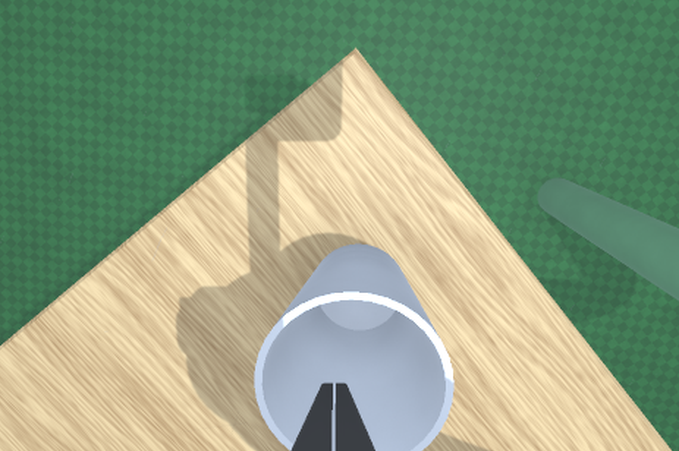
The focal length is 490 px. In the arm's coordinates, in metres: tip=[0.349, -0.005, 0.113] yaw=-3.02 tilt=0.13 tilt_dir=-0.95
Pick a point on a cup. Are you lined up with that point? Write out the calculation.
Cup: at (358, 355)
Where the gripper would land: (347, 278)
Offset right in the image ≈ 0.007 m
Offset up in the image ≈ -0.034 m
Image right, in the arm's axes = (cos(yaw), sin(yaw)) = (cos(-3.02), sin(-3.02)) = (-0.993, -0.121)
Image up, in the arm's axes = (-sin(yaw), cos(yaw)) = (0.121, -0.993)
Move = offset right * image right + offset up * image up = 0.007 * (-0.993, -0.121) + (-0.034) * (0.121, -0.993) = (-0.011, 0.033) m
New position = tip + move = (0.349, -0.005) + (-0.011, 0.033) = (0.338, 0.028) m
Length of the move = sqrt((-0.011)^2 + 0.033^2) = 0.035 m
Lined up (within 0.02 m)? 0.035 >= 0.02, so no
